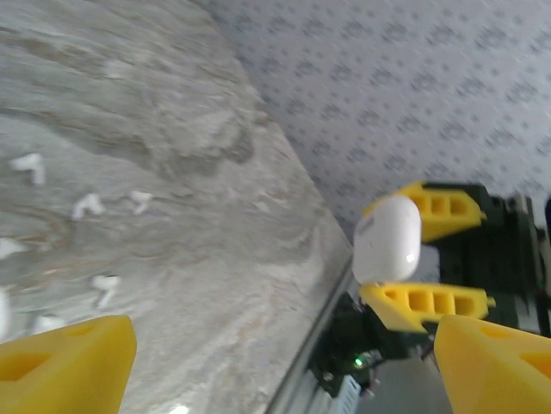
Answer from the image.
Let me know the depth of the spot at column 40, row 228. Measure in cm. 29.9 cm.
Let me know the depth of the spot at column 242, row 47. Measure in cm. 81.6 cm.
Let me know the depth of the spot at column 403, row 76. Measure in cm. 69.4 cm.
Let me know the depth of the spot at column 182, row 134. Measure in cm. 50.3 cm.
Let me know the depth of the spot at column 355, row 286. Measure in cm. 71.0 cm.
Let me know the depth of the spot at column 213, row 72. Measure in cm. 65.0 cm.
